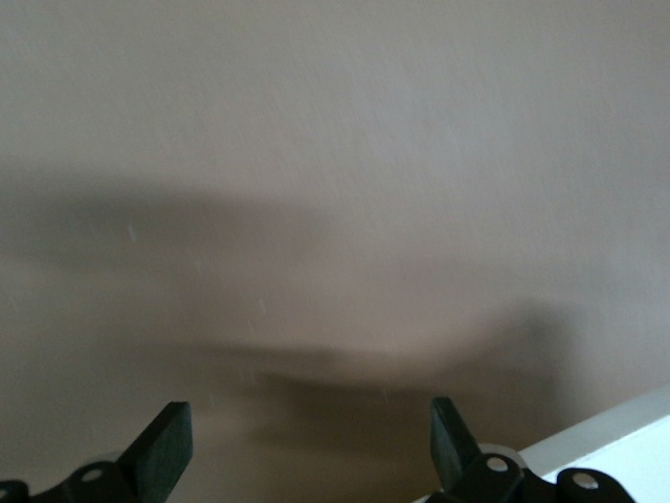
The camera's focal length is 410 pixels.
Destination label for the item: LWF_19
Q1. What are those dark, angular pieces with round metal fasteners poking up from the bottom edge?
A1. They look like the fingers of the robot's gripper.

Q2. need the TCP aimed at the spot located at (618, 445), camera frame up or down? Use a full sentence.
A2. To point straight at the spot located at (618, 445), the robot's hand shifts in its camera picture down.

Q3. how far sideways is the spot located at (618, 445) from the tool tip
Use a full sentence.
A3. Seen from the wrist camera, the spot located at (618, 445) is offset from the fingertips by 124 millimeters right.

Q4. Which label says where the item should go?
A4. The item should go to LWF_19.

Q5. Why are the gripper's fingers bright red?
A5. They aren't red; the gripper's fingers are black or very dark.

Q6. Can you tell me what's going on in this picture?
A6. A gripper's two fingers reach in from the bottom edge in front of a plain, greyish-beige surface with blurry brown shadows or reflections, and a pale slanted edge shows at the lower right.

